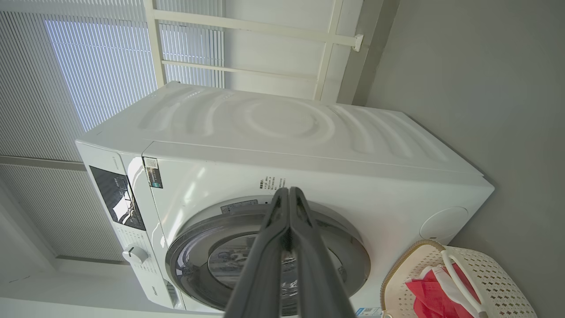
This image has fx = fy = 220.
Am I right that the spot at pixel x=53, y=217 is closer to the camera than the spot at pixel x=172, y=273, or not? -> nope
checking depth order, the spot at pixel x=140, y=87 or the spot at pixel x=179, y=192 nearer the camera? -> the spot at pixel x=179, y=192
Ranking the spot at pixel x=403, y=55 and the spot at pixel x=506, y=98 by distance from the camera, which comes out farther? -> the spot at pixel x=403, y=55
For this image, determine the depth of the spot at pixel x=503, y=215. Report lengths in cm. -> 42.8 centimeters
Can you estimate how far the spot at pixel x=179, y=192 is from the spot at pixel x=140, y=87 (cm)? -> 113.0 centimeters
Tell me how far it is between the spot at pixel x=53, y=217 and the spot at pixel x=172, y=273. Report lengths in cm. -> 207.2 centimeters
